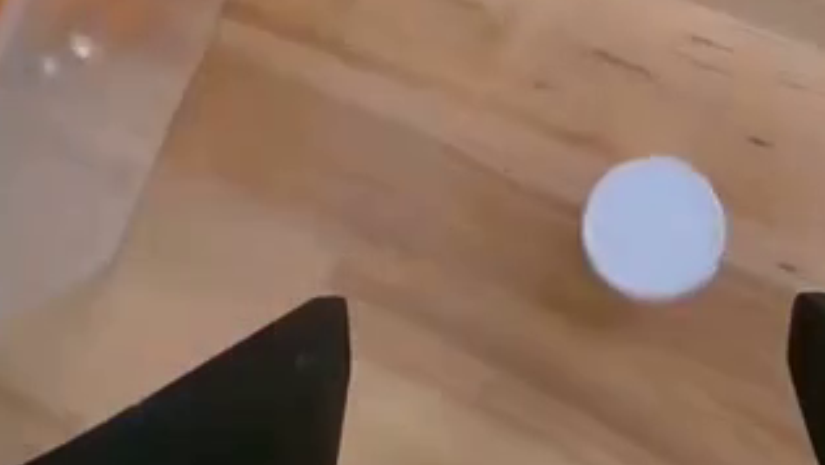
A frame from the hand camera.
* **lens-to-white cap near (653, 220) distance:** 0.161 m
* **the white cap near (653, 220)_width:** 0.026 m
